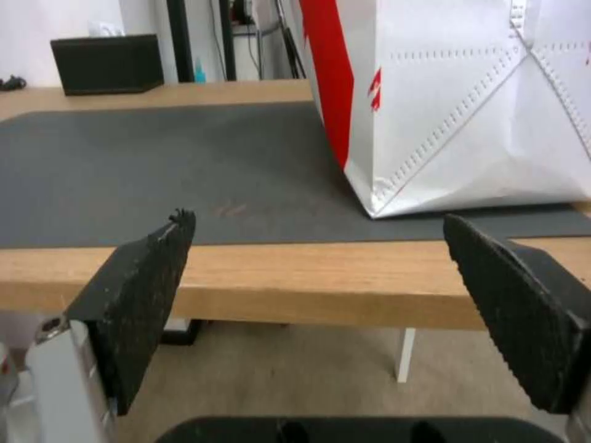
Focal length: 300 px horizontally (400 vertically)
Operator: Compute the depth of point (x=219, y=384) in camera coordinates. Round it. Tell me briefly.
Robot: Point (x=219, y=384) lies at roughly 42 inches from the camera.
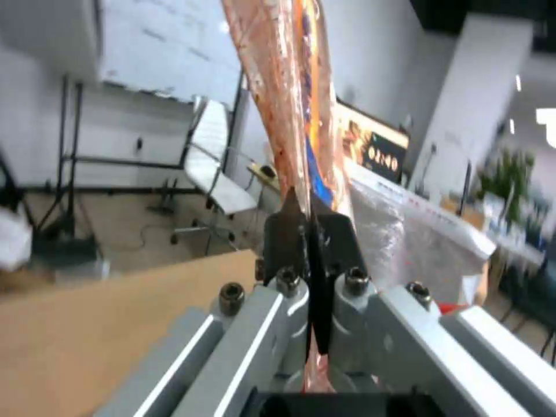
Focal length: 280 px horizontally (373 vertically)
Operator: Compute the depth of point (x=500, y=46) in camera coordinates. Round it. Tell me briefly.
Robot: Point (x=500, y=46) lies at roughly 171 inches from the camera.
